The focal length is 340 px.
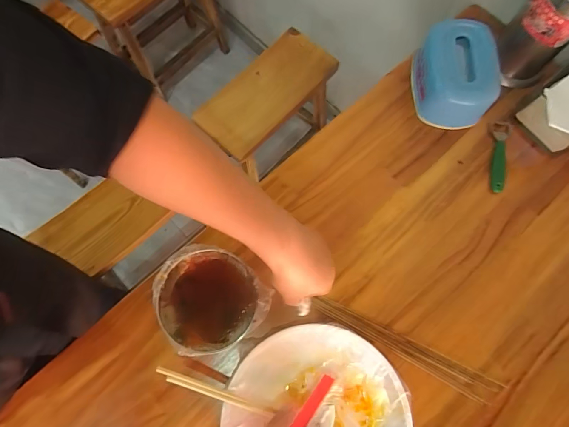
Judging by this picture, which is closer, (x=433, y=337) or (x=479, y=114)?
(x=433, y=337)

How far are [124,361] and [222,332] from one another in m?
0.16

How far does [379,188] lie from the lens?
588 mm

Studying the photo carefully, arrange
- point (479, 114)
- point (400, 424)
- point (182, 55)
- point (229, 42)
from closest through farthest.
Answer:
point (400, 424)
point (479, 114)
point (182, 55)
point (229, 42)

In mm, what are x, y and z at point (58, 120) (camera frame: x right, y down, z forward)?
(-169, -69, 256)

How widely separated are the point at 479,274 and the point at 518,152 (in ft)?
0.80

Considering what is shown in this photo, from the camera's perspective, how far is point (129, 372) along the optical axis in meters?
0.50

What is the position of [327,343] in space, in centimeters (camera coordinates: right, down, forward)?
(6.1, 18.5, 49.0)

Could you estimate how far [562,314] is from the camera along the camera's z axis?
0.53m

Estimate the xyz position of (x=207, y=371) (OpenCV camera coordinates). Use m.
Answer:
(-0.113, 0.233, 0.504)

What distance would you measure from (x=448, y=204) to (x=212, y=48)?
4.273ft

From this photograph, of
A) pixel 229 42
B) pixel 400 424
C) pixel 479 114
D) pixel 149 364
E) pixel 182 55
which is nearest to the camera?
pixel 400 424

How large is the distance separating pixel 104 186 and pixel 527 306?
3.096ft

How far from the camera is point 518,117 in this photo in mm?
605

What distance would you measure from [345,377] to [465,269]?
0.26 metres

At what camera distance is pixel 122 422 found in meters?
0.48

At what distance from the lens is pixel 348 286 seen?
0.54 meters

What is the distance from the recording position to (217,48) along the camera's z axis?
1.57 meters

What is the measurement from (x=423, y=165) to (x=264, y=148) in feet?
3.29

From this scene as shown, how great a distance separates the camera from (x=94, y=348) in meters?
0.52

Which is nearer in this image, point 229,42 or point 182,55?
point 182,55

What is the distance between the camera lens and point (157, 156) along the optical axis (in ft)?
1.03

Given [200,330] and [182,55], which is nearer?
[200,330]
